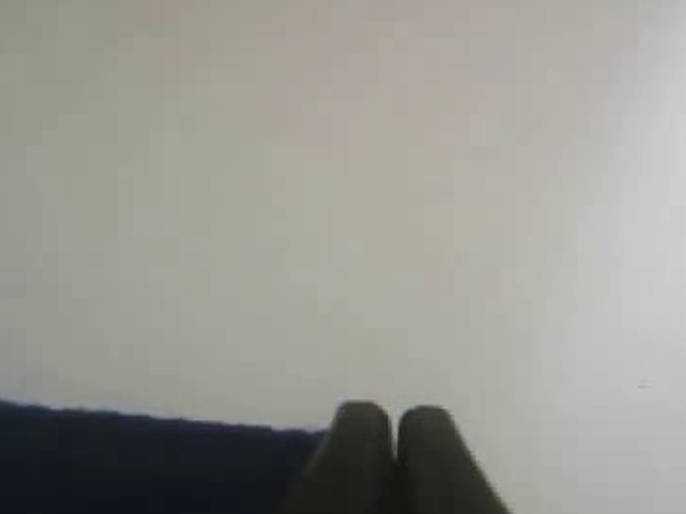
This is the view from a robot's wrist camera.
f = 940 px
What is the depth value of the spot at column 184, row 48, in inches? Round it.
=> 26 inches.
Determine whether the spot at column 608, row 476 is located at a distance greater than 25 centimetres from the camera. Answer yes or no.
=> Yes.
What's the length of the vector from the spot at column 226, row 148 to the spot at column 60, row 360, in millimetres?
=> 174 millimetres.
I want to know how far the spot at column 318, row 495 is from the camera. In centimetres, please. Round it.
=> 9 centimetres.
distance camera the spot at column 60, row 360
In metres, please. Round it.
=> 0.50 metres.
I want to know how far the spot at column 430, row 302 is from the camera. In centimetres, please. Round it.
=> 53 centimetres.
